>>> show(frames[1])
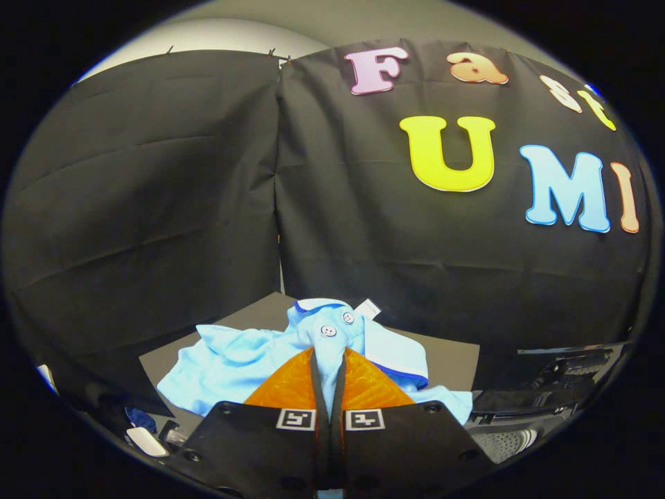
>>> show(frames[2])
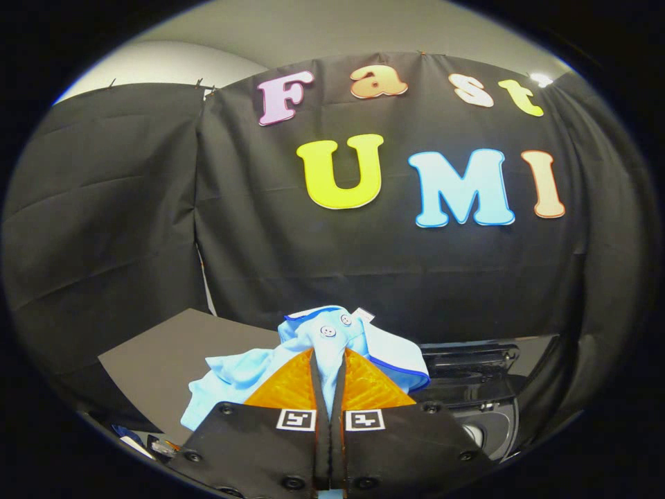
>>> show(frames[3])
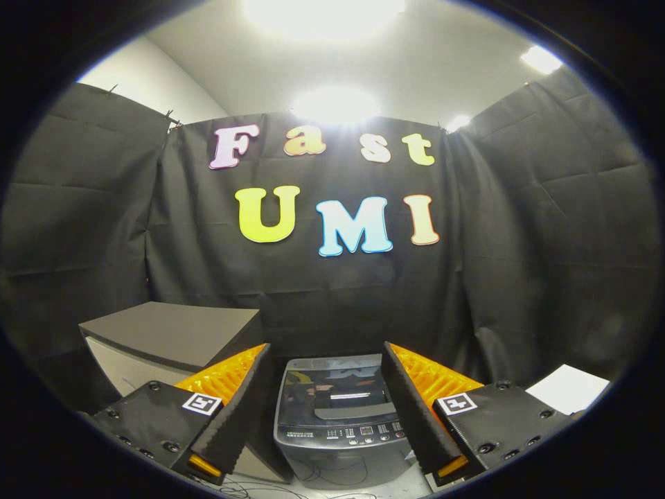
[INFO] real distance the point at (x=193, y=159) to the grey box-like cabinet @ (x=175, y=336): 43in
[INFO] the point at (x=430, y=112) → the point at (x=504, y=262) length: 104in
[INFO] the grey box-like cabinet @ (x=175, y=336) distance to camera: 12in
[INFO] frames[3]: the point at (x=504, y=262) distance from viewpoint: 32in
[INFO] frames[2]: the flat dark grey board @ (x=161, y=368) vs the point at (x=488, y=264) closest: the flat dark grey board @ (x=161, y=368)
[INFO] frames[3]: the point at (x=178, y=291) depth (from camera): 35in
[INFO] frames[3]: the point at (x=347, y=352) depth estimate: 41in
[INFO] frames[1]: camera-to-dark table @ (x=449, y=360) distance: 8in
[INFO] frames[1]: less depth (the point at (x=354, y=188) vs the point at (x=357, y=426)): the point at (x=357, y=426)
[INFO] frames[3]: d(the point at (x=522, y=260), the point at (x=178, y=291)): 63in
